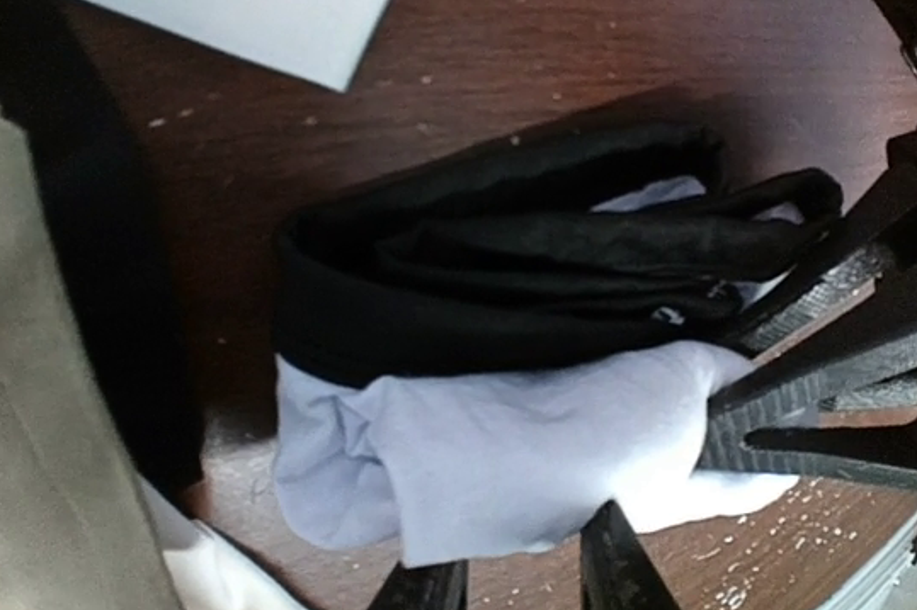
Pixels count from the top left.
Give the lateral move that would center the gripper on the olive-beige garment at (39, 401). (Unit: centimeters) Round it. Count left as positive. 6
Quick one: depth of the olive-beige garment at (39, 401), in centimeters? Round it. 6
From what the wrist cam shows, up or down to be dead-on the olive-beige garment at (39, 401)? up
